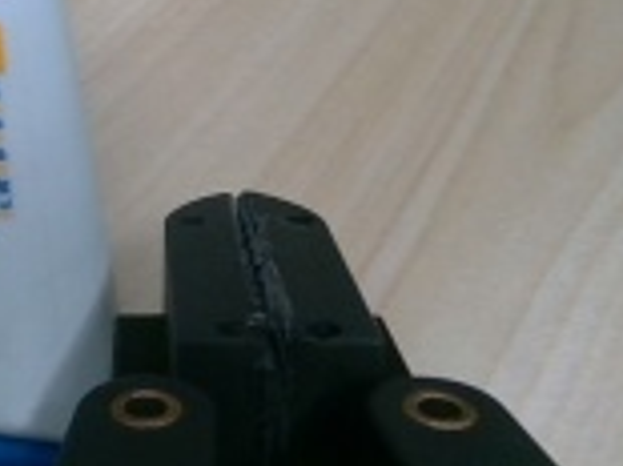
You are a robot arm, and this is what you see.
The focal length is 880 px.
Tell which is farther away: the point at (303, 18) or the point at (34, 58).
Answer: point at (303, 18)
which is deeper the point at (572, 134) or the point at (70, 311)
Answer: point at (572, 134)
camera to the point at (608, 359) distance pls
(Unit: cm) No need to be exact. Leave out the unit.
Answer: 15
At what distance from the camera does the point at (146, 178) appear (cm)? No need to be exact. Leave out the unit.
Answer: 14
Looking at this photo, what's the depth of the point at (291, 66) (cm)? No need to be exact. Leave out the unit.
Answer: 15
